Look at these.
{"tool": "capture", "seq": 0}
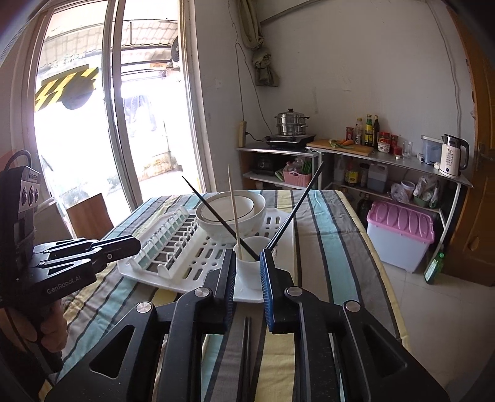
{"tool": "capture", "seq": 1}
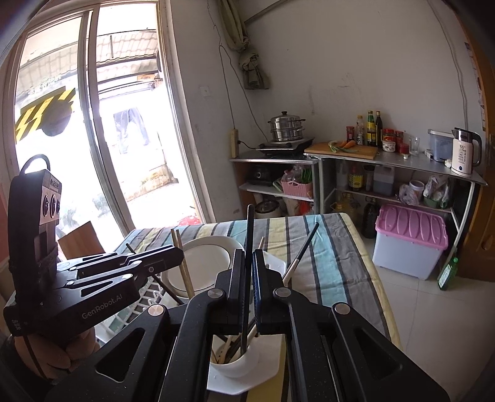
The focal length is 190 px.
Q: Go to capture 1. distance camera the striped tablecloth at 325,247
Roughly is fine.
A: ~397 millimeters
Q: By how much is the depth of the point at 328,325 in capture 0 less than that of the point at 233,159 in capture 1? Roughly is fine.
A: 1438 millimeters
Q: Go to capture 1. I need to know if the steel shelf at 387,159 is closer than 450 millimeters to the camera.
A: No
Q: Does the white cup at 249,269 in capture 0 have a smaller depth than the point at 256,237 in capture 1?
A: Yes
